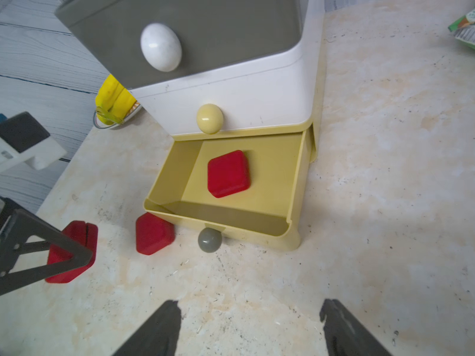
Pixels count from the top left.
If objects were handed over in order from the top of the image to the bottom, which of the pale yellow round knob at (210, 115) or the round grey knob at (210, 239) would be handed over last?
the round grey knob
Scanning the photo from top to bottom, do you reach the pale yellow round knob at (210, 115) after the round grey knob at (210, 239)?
no
